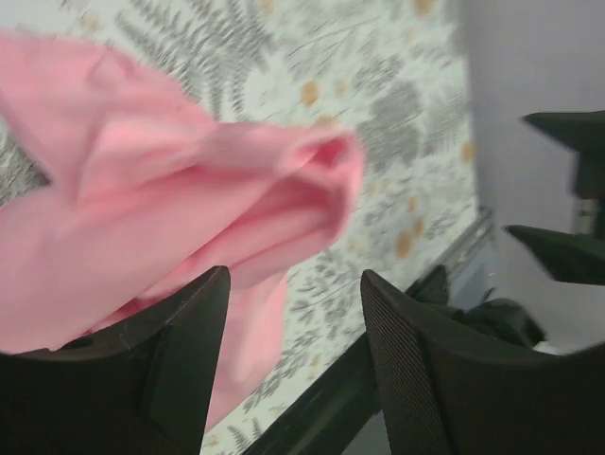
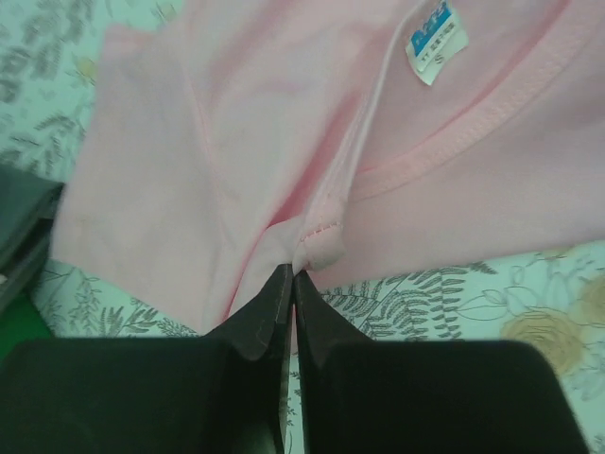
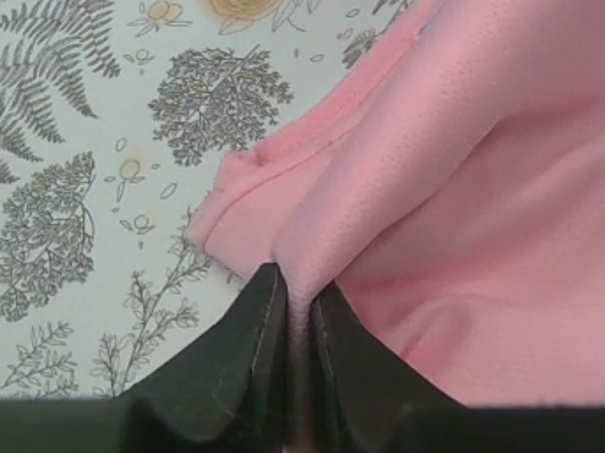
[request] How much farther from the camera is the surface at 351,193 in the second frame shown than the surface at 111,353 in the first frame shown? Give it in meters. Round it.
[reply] 0.13 m
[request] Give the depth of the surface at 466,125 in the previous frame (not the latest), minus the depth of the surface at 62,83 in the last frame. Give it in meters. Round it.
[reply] -0.14 m
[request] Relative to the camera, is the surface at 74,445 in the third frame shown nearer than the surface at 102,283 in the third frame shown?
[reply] yes
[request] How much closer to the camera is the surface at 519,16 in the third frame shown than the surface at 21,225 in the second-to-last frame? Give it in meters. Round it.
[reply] 0.09 m
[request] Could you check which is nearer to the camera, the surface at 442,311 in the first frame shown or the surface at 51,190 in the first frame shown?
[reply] the surface at 51,190 in the first frame shown
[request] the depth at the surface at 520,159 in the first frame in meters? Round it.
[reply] approx. 0.59 m
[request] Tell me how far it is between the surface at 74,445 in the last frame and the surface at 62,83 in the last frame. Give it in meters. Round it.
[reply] approx. 0.31 m
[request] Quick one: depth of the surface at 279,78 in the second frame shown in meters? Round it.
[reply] approx. 0.20 m
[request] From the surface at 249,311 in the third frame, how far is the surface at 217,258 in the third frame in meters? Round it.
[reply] approx. 0.14 m
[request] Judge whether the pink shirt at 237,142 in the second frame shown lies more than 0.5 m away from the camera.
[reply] no
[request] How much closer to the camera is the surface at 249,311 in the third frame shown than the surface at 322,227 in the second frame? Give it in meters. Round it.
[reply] 0.04 m
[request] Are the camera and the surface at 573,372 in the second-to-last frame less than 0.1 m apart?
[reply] no
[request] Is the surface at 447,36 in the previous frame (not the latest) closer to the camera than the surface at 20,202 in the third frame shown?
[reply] yes
